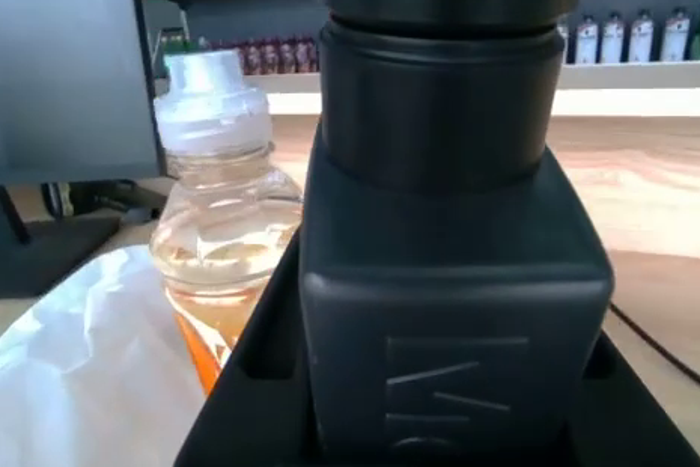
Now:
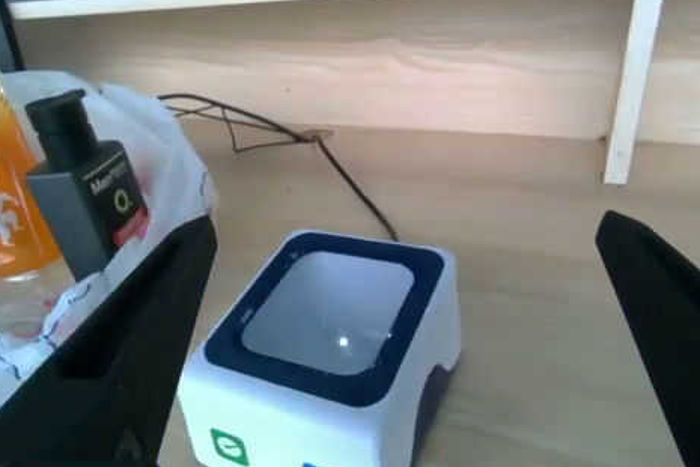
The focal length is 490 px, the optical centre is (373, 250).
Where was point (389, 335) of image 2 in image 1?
out of view
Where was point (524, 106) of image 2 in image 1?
out of view
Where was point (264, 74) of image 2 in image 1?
hidden
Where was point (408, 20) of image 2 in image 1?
[667, 131]
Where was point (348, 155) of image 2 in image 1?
hidden
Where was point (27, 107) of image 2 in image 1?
hidden
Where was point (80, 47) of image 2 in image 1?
hidden
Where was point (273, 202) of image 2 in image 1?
hidden
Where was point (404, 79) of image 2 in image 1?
[644, 195]
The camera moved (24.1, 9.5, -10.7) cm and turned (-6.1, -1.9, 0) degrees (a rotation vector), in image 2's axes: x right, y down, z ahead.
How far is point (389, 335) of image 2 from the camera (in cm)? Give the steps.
Match in image 1: out of view, so can't triangulate
Depth by eye ≈ 20.7 cm
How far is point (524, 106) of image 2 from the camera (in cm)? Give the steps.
Match in image 1: out of view, so can't triangulate
Depth by eye ≈ 51.9 cm
